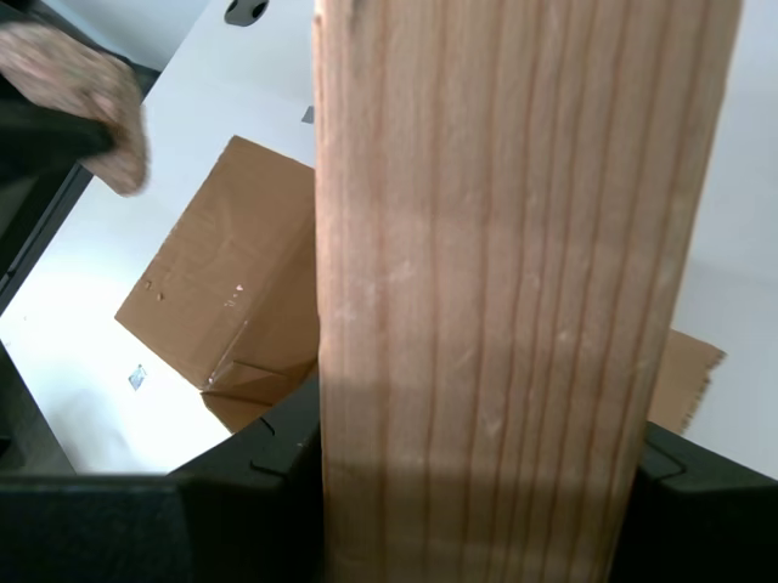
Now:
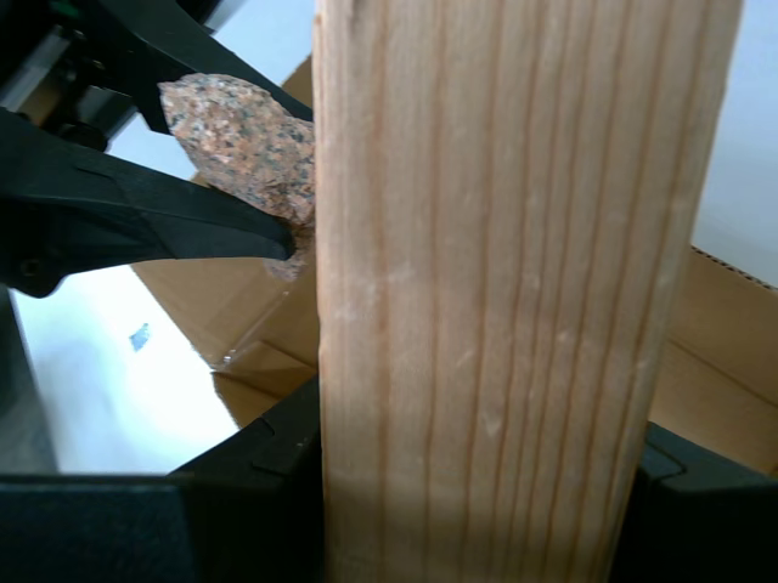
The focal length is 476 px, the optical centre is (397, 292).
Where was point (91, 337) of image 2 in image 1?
[94, 385]
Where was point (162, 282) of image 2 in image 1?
[147, 332]
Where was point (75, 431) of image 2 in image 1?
[97, 468]
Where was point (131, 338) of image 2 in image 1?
[130, 379]
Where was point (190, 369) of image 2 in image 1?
[185, 396]
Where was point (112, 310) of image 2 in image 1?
[108, 358]
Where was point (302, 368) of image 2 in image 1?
[274, 378]
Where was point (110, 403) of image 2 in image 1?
[122, 438]
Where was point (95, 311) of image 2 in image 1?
[93, 362]
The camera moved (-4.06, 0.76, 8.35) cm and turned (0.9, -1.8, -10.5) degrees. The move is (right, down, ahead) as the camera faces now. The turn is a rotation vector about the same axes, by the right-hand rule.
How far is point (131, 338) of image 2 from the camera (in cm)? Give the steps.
Same point in image 1: (130, 379)
Lens distortion: small
Corrected for the turn = (130, 379) rotated by (-0.9, 1.8, 10.5) degrees = (137, 337)
Parallax in x = 137 - 131 = 6 px, too small to triangulate
Depth by eye ≈ 49.8 cm
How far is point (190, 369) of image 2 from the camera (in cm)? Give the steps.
Same point in image 1: (185, 396)
Lens distortion: small
Corrected for the turn = (185, 396) rotated by (-0.9, 1.8, 10.5) degrees = (186, 364)
Parallax in y = 364 - 369 = -5 px, too small to triangulate
Depth by eye ≈ 44.8 cm
